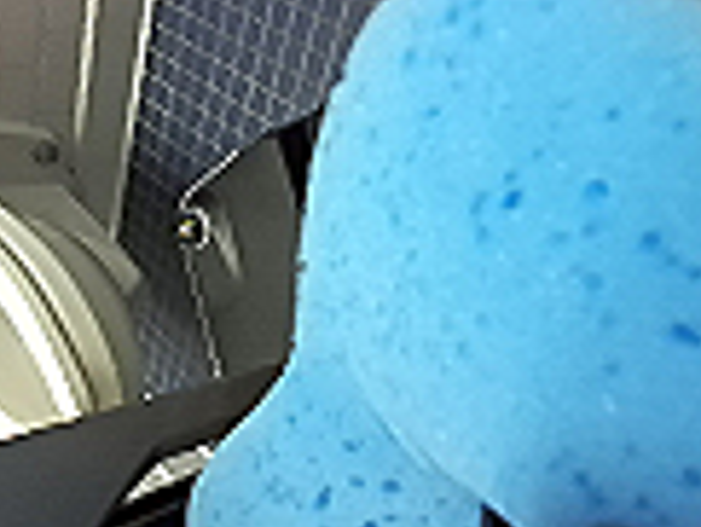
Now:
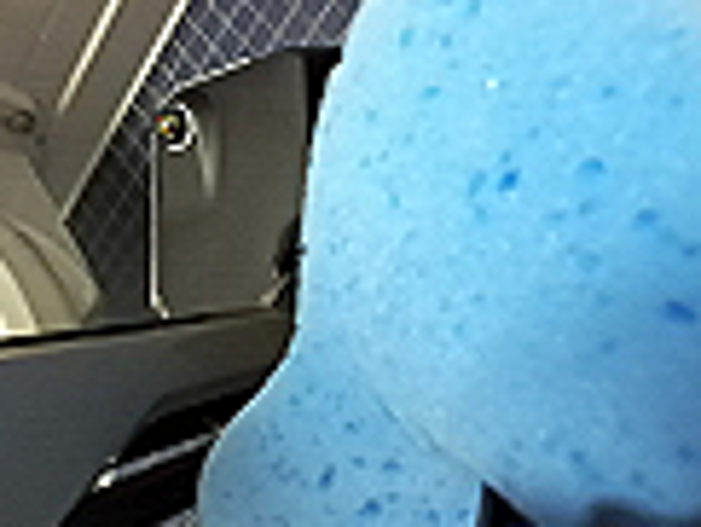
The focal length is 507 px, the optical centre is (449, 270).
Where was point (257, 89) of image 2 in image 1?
[250, 178]
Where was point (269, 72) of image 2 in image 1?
[255, 160]
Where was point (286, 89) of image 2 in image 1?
[273, 172]
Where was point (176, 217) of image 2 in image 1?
[218, 304]
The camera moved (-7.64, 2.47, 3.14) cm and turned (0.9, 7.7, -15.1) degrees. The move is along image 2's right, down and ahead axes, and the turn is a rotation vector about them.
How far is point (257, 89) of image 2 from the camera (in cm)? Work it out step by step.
Same point in image 1: (250, 178)
Lens distortion: small
Without the rotation = (250, 178) rotated by (-0.9, -7.7, 15.1) degrees = (201, 120)
Shift in x = 201 - 257 = -56 px
Pixels from centre = 201 - 449 = -248 px
Depth = (focal length * move right - pixels from centre * move ahead) / shift = (507 * (-7.64) - (-248) * 3.14) / (-56) = (-3873.48 - (-778.72)) / (-56) = -3094.76 / (-56) = 55.3 cm
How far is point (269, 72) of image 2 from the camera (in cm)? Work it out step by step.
Same point in image 1: (255, 160)
Lens distortion: small
Without the rotation = (255, 160) rotated by (-0.9, -7.7, 15.1) degrees = (211, 104)
Shift in x = 211 - 269 = -58 px
Pixels from centre = 211 - 449 = -238 px
Depth = (focal length * move right - pixels from centre * move ahead) / shift = (507 * (-7.64) - (-238) * 3.14) / (-58) = (-3873.48 - (-747.32)) / (-58) = -3126.16 / (-58) = 53.9 cm
